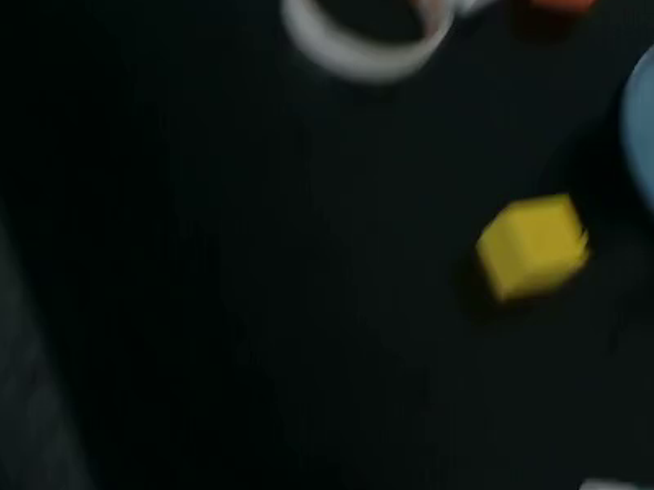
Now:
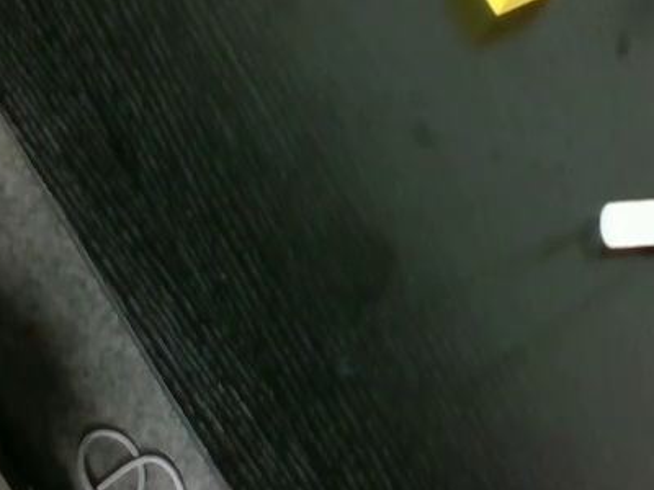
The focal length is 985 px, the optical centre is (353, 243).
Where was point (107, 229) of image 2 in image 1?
[111, 426]
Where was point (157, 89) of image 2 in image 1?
[187, 303]
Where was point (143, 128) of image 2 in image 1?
[166, 337]
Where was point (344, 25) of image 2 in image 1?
[365, 278]
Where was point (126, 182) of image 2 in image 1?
[139, 384]
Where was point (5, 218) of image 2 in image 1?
out of view
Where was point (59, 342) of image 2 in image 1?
out of view
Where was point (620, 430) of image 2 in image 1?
out of view
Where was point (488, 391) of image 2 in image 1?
out of view
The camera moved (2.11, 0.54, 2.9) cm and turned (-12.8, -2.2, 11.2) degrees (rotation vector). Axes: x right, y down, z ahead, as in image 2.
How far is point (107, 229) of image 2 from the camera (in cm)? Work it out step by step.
Same point in image 1: (111, 426)
Lens distortion: small
Without the rotation = (111, 426) rotated by (12.8, 2.2, -11.2) degrees = (173, 243)
Parallax in x = 173 - 107 = 66 px
Pixels from centre = 173 - 353 = -180 px
Depth = (focal length × move right - pixels from centre × move ahead) / parallax = (985 × 2.11 - (-180) × 2.9) / 66 = (2078.35 - (-522)) / 66 = 2600.35 / 66 = 39.4 cm
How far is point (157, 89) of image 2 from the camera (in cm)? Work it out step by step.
Same point in image 1: (187, 303)
Lens distortion: small
Without the rotation = (187, 303) rotated by (12.8, 2.2, -11.2) degrees = (218, 111)
Parallax in x = 218 - 157 = 61 px
Pixels from centre = 218 - 353 = -135 px
Depth = (focal length × move right - pixels from centre × move ahead) / parallax = (985 × 2.11 - (-135) × 2.9) / 61 = (2078.35 - (-391.5)) / 61 = 2469.85 / 61 = 40.5 cm
